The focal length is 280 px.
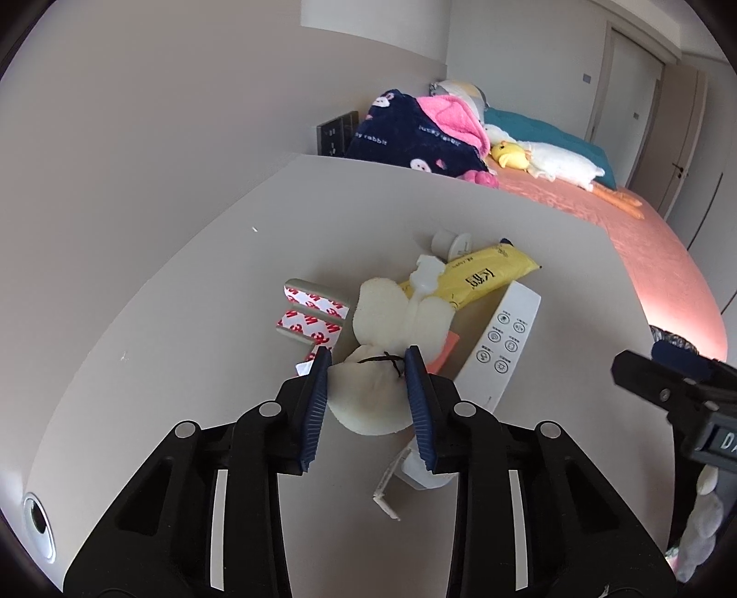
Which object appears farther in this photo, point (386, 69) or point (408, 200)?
point (386, 69)

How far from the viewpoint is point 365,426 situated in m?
0.11

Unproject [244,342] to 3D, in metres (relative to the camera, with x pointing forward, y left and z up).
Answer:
(0.175, 0.082, -0.029)

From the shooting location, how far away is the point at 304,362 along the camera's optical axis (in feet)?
0.53

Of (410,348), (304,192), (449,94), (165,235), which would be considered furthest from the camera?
(449,94)

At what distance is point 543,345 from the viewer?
180 millimetres

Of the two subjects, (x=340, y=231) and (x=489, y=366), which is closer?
(x=489, y=366)

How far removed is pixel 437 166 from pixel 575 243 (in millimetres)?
287

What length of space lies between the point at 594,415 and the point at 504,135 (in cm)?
160.4

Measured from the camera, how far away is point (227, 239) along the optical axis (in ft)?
0.81

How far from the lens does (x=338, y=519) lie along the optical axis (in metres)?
0.11

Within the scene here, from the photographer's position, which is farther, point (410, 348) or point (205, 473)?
point (410, 348)

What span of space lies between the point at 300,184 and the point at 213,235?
0.13 metres

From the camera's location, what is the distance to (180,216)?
0.736 feet

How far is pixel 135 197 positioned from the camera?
0.17 m

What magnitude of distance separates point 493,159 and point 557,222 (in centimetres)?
117.7

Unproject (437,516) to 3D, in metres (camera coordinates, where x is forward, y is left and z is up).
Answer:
(0.109, -0.034, -0.110)

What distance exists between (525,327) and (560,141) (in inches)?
72.47

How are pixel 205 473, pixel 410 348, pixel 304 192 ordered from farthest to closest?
pixel 304 192
pixel 410 348
pixel 205 473

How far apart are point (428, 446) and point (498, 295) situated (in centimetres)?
16.1

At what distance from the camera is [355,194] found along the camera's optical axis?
0.31 metres

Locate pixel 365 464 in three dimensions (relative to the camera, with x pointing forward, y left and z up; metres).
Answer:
(0.129, 0.002, -0.085)

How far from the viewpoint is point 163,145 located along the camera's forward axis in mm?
172
